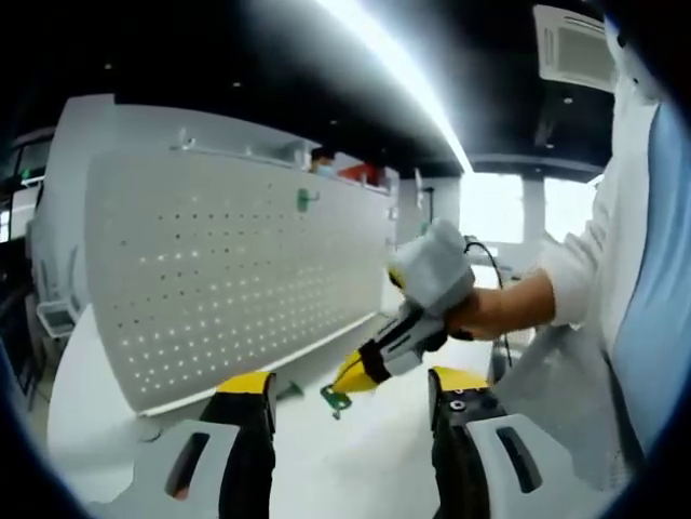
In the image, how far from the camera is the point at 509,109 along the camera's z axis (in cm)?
207.6

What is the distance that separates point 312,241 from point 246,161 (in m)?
0.205

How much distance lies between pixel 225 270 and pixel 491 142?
15.322 feet

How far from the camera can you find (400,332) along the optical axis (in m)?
0.235

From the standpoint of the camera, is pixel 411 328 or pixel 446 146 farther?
pixel 446 146

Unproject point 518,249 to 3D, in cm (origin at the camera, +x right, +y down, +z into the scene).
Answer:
(370.7, -35.7, 405.0)

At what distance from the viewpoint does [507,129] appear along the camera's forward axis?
259.8 centimetres

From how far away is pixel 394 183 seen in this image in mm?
4767

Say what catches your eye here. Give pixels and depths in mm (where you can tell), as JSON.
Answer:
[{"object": "green hook", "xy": [335, 401]}, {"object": "long sleeve", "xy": [569, 284]}, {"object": "black cable", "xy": [496, 266]}, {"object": "person", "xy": [637, 270]}, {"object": "pegboard", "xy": [226, 270], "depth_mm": 310}, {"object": "counter", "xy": [356, 465]}]

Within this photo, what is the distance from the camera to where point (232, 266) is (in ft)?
1.044

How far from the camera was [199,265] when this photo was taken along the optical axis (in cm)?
27.2

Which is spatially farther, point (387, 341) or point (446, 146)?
point (446, 146)

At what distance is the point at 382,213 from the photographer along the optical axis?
675 mm

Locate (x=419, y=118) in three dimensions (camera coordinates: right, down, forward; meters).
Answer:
(1.091, -2.300, 2.954)

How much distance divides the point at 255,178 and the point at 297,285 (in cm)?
21.3

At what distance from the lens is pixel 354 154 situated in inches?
162.04

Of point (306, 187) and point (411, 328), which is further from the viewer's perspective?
point (306, 187)

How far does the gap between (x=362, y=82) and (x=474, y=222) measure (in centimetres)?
375.2
